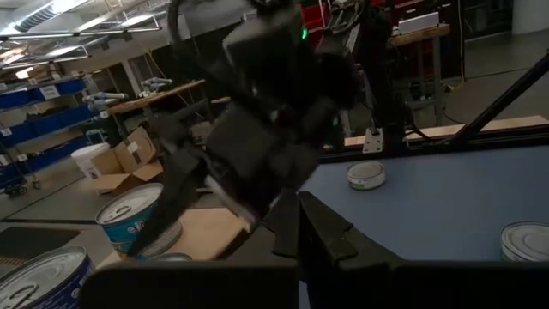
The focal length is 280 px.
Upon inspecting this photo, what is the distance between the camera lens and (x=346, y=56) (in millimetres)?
258

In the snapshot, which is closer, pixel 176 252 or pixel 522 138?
pixel 176 252

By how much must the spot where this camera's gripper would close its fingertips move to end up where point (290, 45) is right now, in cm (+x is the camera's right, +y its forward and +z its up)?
(0.0, 8.8, 9.8)

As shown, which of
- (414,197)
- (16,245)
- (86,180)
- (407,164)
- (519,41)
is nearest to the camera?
(414,197)

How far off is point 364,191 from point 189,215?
38.0cm

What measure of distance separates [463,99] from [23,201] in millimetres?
6061

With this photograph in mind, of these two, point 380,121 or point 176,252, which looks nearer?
point 176,252

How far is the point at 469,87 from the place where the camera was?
352.0cm

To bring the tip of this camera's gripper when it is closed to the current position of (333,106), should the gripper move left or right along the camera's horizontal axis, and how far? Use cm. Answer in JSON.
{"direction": "right", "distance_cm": 4.0}

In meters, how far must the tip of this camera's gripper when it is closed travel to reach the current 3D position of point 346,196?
0.53

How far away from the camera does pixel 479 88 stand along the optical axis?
3.39m

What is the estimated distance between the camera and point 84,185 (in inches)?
155.78

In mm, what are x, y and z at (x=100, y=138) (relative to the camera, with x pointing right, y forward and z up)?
(-2243, 3527, 234)

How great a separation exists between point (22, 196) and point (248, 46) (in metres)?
5.53

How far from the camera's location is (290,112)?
22.2 centimetres

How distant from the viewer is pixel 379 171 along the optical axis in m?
0.62

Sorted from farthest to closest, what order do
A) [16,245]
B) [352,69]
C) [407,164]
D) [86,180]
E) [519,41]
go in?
[519,41] > [86,180] > [16,245] > [407,164] > [352,69]

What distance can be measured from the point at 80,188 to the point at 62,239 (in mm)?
1566

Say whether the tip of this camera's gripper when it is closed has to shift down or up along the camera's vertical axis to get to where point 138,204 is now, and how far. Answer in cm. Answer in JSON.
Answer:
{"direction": "down", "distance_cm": 3.9}

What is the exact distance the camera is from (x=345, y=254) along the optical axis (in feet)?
0.20

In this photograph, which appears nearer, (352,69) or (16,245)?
(352,69)

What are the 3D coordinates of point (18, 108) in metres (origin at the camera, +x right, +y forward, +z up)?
(-4.141, 4.418, 0.776)

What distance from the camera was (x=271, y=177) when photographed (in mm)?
209

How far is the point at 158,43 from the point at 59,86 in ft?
6.13

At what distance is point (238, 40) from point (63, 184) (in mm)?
5225

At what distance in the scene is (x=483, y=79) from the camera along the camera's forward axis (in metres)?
3.70

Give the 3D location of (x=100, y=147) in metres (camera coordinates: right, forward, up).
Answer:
(-2.110, 3.317, 0.117)
